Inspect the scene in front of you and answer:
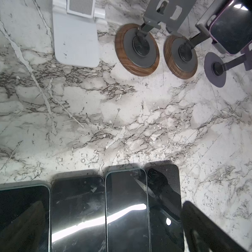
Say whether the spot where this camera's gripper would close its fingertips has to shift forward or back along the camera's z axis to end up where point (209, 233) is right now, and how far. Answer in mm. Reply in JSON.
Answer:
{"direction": "back", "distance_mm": 20}

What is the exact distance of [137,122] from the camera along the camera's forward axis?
252 millimetres

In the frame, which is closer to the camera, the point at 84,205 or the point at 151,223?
the point at 84,205

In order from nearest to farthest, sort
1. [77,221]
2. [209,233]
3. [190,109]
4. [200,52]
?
[209,233], [77,221], [190,109], [200,52]

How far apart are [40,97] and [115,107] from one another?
0.372 ft

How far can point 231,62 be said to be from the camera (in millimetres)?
371

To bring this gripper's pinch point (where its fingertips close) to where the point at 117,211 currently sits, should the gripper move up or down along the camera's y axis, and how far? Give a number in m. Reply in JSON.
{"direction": "down", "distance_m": 0.067}

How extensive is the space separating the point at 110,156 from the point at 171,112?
15.3 cm

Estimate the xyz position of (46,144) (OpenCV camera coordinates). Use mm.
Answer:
(-107, 24, 179)

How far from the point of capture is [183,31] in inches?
13.49

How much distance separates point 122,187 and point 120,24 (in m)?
0.266

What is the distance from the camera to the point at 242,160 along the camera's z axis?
1.262 ft

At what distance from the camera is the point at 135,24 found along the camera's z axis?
0.897ft

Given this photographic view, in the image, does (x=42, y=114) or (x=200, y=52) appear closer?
(x=42, y=114)

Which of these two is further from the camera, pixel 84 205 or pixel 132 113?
pixel 132 113

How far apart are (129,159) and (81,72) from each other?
0.497ft

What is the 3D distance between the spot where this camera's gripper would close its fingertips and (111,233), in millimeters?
142

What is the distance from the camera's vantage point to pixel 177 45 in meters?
0.311

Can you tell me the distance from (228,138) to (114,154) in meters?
0.303

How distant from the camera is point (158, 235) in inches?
9.31

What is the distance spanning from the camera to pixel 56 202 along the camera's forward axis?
0.169 meters

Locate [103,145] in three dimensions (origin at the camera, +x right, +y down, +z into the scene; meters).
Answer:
(-0.036, 0.029, 0.218)

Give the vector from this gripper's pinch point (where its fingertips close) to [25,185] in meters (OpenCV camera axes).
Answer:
(-0.112, 0.015, 0.066)

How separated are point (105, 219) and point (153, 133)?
0.503 feet

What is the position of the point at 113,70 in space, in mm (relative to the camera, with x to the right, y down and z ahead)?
(-22, -89, 243)

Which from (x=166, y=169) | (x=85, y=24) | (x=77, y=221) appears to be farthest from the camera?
(x=166, y=169)

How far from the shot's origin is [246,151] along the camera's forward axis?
397 millimetres
